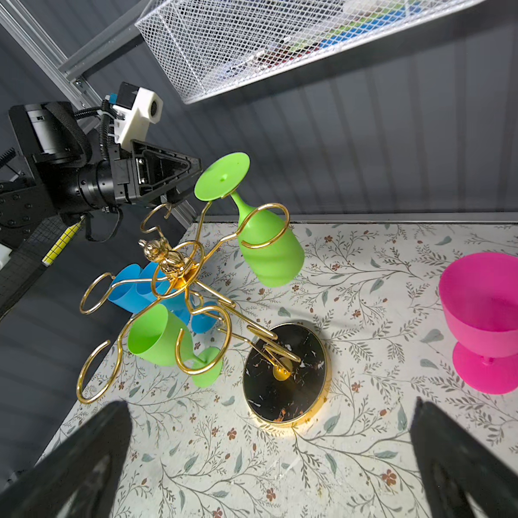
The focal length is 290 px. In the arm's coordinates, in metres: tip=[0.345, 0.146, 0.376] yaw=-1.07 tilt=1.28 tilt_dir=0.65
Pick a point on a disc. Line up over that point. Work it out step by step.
Disc: pixel (285, 402)
Spot straight below the gripper: (405, 516)
Gap right in the picture ≈ -0.136 m
Gap up in the picture ≈ 0.131 m
Picture right, in the arm's axes = (cos(yaw), sin(yaw)) = (cos(-1.07), sin(-1.07)) = (0.480, -0.877)
Picture up, in the arm's axes = (-sin(yaw), cos(yaw)) = (0.877, 0.480)
Move = gap right * picture right + gap up * picture up = -0.136 * (0.480, -0.877) + 0.131 * (0.877, 0.480) = (0.050, 0.182) m
Goal = tip + move = (0.345, 0.146) + (0.050, 0.182) = (0.395, 0.328) m
Distance to move = sqrt(0.050^2 + 0.182^2) = 0.189 m
Lined up to begin with (within 0.02 m)? 0.189 >= 0.02, so no
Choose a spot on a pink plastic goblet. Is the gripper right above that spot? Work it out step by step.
Pink plastic goblet: pixel (492, 288)
Spot straight below the gripper: (405, 516)
Gap right in the picture ≈ 0.157 m
Gap up in the picture ≈ 0.164 m
Picture right, in the arm's axes = (cos(yaw), sin(yaw)) = (cos(-1.07), sin(-1.07)) = (0.480, -0.877)
Picture up, in the arm's axes = (-sin(yaw), cos(yaw)) = (0.877, 0.480)
Move = gap right * picture right + gap up * picture up = 0.157 * (0.480, -0.877) + 0.164 * (0.877, 0.480) = (0.219, -0.059) m
Goal = tip + move = (0.345, 0.146) + (0.219, -0.059) = (0.564, 0.087) m
Distance to move = sqrt(0.219^2 + (-0.059)^2) = 0.227 m
Lined up (within 0.02 m)? 0.227 >= 0.02, so no
